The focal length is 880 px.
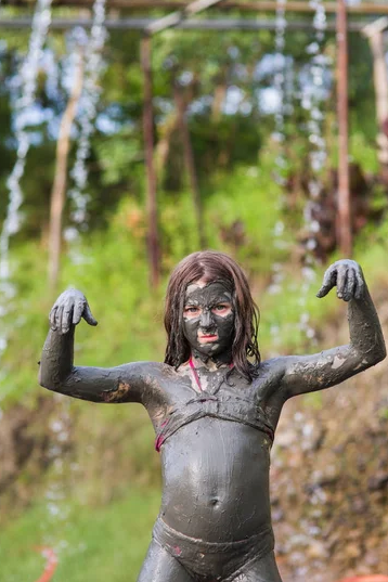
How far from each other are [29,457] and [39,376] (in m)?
5.91

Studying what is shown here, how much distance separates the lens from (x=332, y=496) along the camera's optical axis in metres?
5.95

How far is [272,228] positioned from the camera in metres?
11.0

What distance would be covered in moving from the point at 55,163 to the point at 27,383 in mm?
5848

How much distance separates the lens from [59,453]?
798 cm

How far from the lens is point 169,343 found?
2.61 meters

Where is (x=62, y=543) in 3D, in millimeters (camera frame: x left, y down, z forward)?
(987, 1893, 6601)

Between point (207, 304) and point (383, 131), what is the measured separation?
6.36 m

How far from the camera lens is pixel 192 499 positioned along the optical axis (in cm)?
236

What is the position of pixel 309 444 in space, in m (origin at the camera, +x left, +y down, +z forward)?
(-0.85, 1.13, 6.46)

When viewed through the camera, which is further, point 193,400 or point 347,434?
point 347,434

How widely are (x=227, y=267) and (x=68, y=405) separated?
6101 millimetres

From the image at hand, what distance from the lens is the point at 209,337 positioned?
248 centimetres

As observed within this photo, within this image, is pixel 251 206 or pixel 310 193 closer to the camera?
pixel 310 193

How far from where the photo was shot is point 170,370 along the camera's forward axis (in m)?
2.59

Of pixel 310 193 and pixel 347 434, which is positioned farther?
pixel 310 193

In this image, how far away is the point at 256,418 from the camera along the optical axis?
2474 mm

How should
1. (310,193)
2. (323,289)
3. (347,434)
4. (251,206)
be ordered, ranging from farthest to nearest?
1. (251,206)
2. (310,193)
3. (347,434)
4. (323,289)

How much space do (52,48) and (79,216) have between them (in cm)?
250

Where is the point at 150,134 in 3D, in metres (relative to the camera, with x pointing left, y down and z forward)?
(0.47, -1.69, 9.48)

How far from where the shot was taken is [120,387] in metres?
2.54

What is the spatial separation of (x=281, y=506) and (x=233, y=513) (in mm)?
3922

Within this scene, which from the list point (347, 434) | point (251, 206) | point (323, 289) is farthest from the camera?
point (251, 206)
